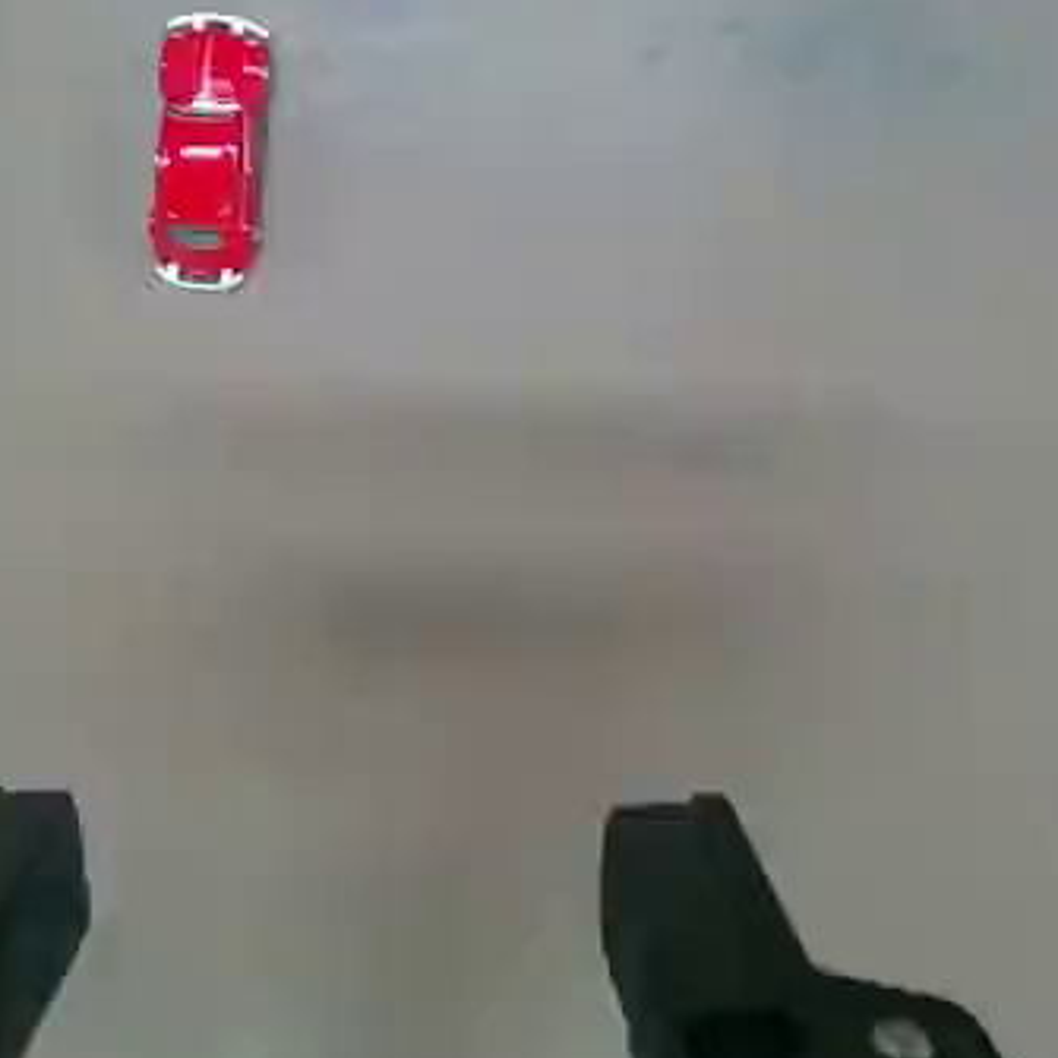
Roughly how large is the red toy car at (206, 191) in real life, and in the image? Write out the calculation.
Physical size ≈ 11.6 cm
Edge pixels: (201, 289), (217, 15)
Size in pixels = √((217 - 201)² + (289 - 15)²) = 274 px
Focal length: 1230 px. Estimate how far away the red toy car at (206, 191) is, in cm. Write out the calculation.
Depth = focal length · physical size / size in pixels = 1230 · 11.6 / 274 = 52.1 cm
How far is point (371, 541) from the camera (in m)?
0.571
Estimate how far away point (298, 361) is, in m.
0.554
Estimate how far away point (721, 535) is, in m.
0.565
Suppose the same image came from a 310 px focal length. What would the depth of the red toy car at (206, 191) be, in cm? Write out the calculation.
Depth = focal length · physical size / size in pixels = 310 · 11.6 / 274 = 13.1 cm
